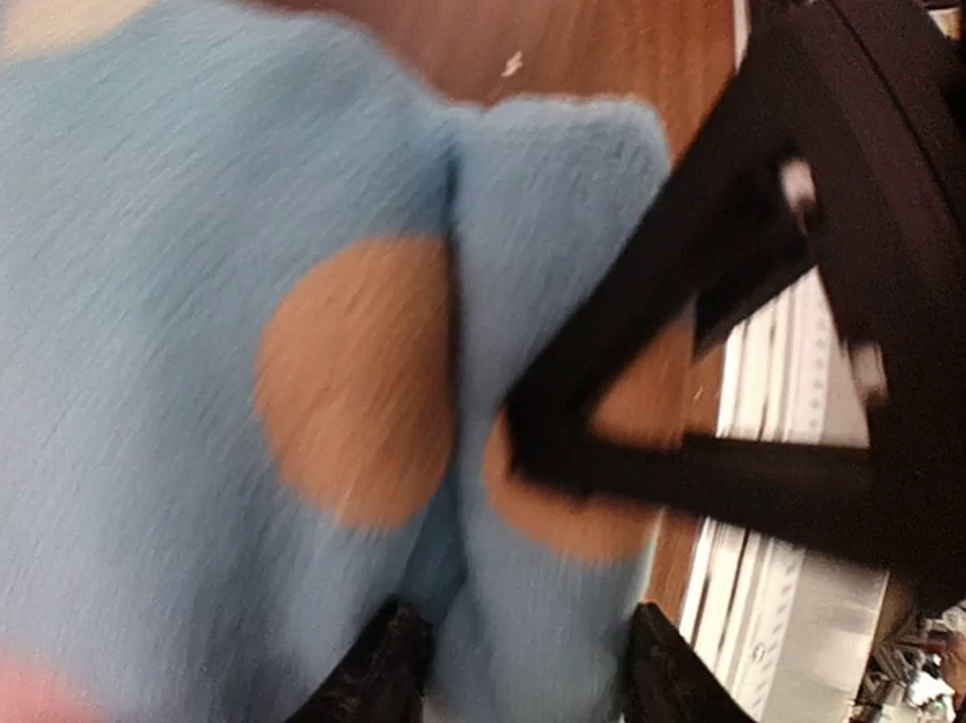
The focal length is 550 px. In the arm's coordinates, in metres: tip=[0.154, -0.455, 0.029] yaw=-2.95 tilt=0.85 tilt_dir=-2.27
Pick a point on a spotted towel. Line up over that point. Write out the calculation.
Spotted towel: at (223, 349)
Where the gripper would land: (519, 632)
Error right in the image ≈ -0.048 m
Error up in the image ≈ 0.052 m
Image right, in the arm's axes = (cos(yaw), sin(yaw)) = (cos(-2.95), sin(-2.95)) = (-0.982, -0.190)
Image up, in the arm's axes = (-sin(yaw), cos(yaw)) = (0.190, -0.982)
Move = error right × image right + error up × image up = -0.048 × (-0.982, -0.190) + 0.052 × (0.190, -0.982) = (0.057, -0.042) m
Target = tip + move = (0.154, -0.455) + (0.057, -0.042) = (0.211, -0.497) m
Distance to move = √(0.057² + (-0.042)²) = 0.071 m
Lined up already (within 0.02 m)? 0.071 ≥ 0.02, so no
